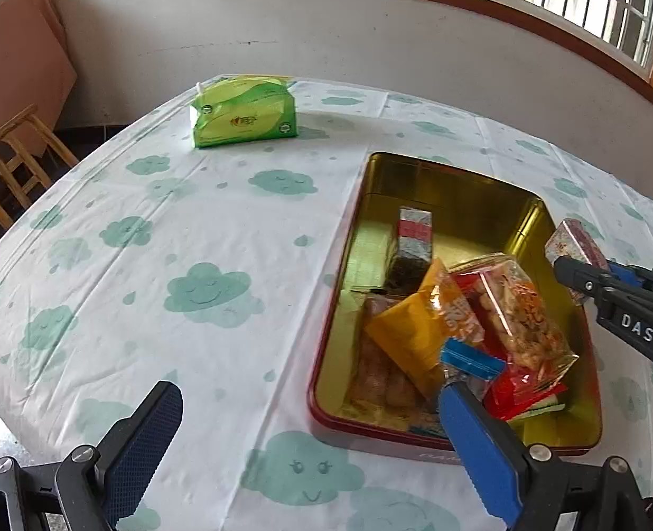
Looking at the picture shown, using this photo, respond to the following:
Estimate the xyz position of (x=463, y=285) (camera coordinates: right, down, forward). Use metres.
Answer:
(0.087, 0.011, 0.193)

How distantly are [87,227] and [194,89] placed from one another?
0.435 m

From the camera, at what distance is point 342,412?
0.539ft

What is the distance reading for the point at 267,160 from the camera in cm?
35.7

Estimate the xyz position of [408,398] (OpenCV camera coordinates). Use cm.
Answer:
(4.7, 7.5, 17.1)

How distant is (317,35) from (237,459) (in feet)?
4.381

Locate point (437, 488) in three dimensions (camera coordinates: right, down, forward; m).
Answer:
(0.066, 0.126, 0.147)

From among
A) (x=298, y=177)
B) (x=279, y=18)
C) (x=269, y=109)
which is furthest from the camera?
(x=279, y=18)

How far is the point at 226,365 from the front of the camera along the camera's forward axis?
19.4 cm

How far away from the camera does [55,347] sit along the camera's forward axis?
0.186m

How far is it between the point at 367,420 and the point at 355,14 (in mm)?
1275

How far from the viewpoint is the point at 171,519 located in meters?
0.124

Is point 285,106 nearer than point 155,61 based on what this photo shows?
Yes

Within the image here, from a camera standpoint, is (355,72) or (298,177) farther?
(355,72)

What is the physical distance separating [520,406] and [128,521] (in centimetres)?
23.8

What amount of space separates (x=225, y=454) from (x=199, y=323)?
0.094m

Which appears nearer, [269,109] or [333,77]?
[269,109]

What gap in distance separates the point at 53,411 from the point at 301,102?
524 millimetres

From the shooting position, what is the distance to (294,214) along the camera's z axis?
0.294 meters

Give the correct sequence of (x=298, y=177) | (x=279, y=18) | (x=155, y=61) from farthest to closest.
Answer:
(x=155, y=61) > (x=279, y=18) > (x=298, y=177)

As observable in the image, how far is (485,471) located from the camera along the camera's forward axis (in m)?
0.067

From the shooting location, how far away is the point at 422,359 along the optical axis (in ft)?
0.558

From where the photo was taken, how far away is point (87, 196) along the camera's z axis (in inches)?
12.41
